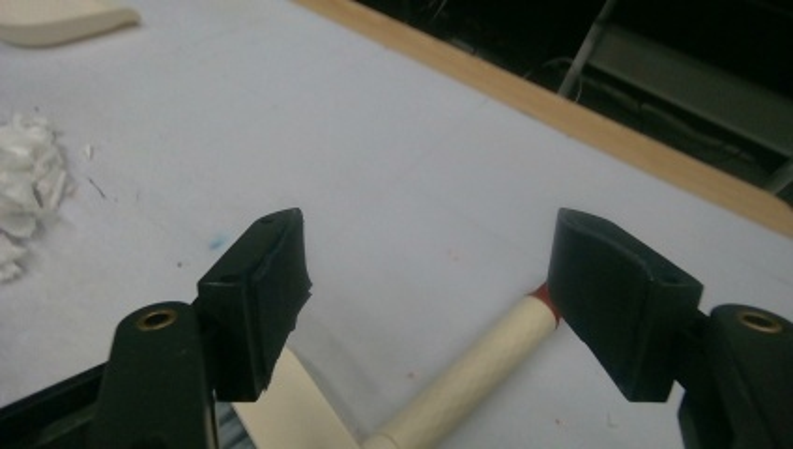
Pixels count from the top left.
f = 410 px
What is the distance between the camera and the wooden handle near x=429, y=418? 180 mm
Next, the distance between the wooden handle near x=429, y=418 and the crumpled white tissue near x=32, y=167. 270 mm
